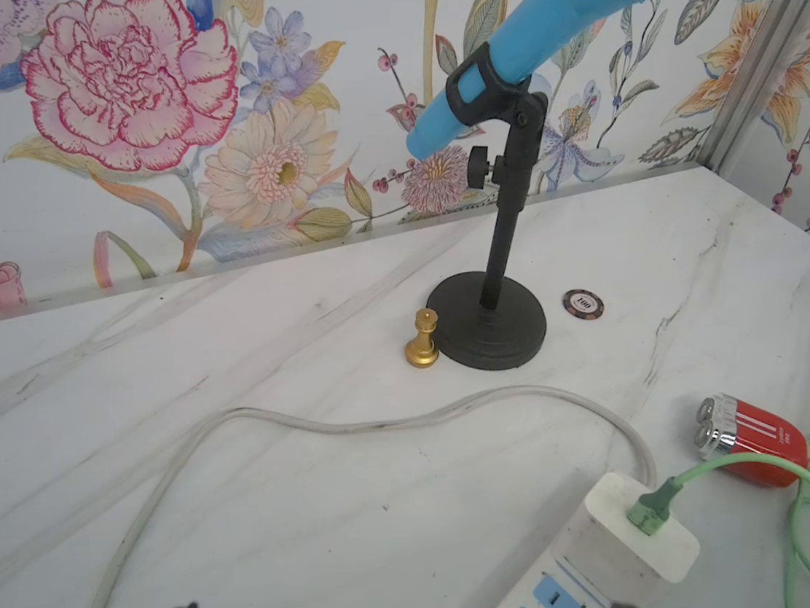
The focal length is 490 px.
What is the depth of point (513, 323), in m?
0.438
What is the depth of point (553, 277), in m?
0.515
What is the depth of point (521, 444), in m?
0.377
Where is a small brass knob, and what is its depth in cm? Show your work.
Pixel: (420, 353)
Opposite edges: (420, 309), (422, 367)
Span in pixels = √((422 − 420)² + (367 − 309)²) = 58 px
Physical span ≈ 4.8 cm
Depth = focal length × physical span ÷ span in pixels = 490 × 4.8 ÷ 58 = 40.6 cm
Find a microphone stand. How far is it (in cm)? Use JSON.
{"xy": [488, 334], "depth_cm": 42.5}
